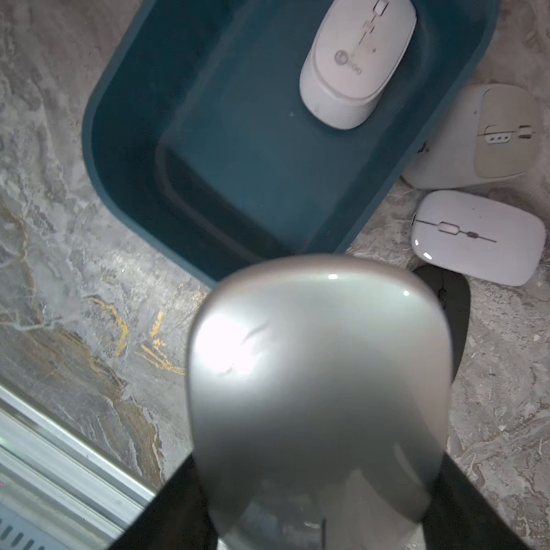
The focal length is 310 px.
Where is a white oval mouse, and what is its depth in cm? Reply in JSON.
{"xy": [356, 62], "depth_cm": 20.6}
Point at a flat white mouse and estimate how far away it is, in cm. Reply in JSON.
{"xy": [478, 235], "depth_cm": 23.9}
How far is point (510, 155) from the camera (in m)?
0.223
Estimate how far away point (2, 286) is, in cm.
24.8
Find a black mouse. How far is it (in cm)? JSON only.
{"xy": [453, 305], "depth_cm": 25.1}
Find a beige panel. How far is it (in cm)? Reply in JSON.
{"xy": [506, 151], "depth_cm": 22.1}
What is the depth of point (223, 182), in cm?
24.1
